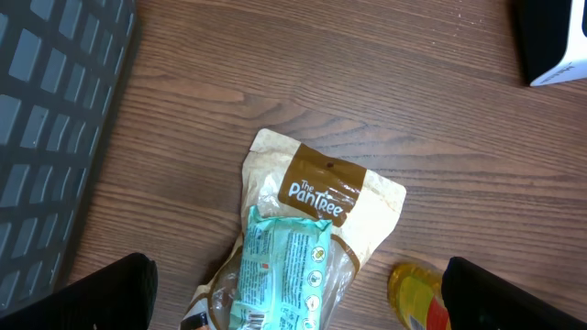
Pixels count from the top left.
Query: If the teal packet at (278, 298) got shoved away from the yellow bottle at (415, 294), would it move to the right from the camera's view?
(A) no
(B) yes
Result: (A) no
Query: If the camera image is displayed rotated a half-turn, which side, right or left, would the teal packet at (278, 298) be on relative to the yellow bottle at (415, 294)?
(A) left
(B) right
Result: (B) right
